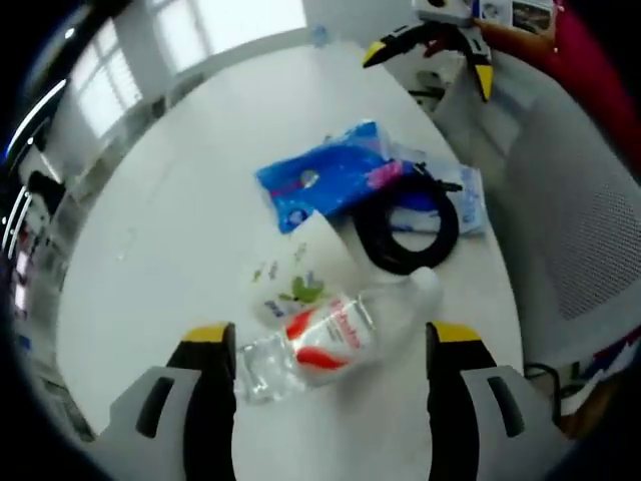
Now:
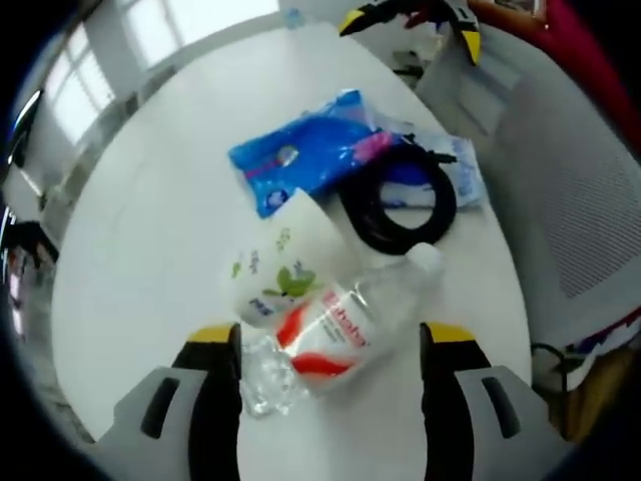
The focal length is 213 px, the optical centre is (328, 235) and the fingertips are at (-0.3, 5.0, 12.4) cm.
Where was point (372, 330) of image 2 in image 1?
[367, 335]
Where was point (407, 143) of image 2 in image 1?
[418, 172]
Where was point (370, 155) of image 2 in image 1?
[381, 183]
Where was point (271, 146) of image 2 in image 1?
[295, 169]
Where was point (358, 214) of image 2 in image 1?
[368, 236]
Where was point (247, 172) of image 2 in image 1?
[272, 191]
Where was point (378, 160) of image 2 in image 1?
[388, 188]
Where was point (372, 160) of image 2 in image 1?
[383, 188]
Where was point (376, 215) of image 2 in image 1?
[384, 238]
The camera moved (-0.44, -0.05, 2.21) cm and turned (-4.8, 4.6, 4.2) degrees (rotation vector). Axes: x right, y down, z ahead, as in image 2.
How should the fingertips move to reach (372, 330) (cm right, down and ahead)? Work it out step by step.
Same point in image 1: (367, 335)
Lens distortion: too large to triangulate
Depth by eye ≈ 10.5 cm
Right of the camera ≈ 2.3 cm
Down from the camera ≈ 5.1 cm
Offset = (right, down, depth) - fingertips = (2.3, 5.1, 10.5) - (-0.3, 5.0, 12.4) = (2.6, 0.1, -1.9) cm
Is that point where the fingertips would close? maybe
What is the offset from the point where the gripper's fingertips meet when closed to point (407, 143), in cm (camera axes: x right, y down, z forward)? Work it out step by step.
Same point in image 1: (418, 172)
Lens distortion: large, but it has little effect on this depth
Without the rotation = (418, 172) rotated by (4.8, -4.6, -4.2) degrees = (395, 148)
Disparity in x = 395 - 407 = -12 px
Pixels from centre = 395 - 328 = 67 px
Depth = (focal length * move right - pixels from centre * move ahead) / disparity = (213 * (-0.44) - 67 * 2.21) / (-12) = (-93.72 - 148.07) / (-12) = -241.79 / (-12) = 20.1 cm
Right of the camera ≈ 8.4 cm
Down from the camera ≈ -9.8 cm
Offset = (right, down, depth) - fingertips = (8.4, -9.8, 20.1) - (-0.3, 5.0, 12.4) = (8.7, -14.8, 7.7) cm
Is that point where the fingertips would close? no
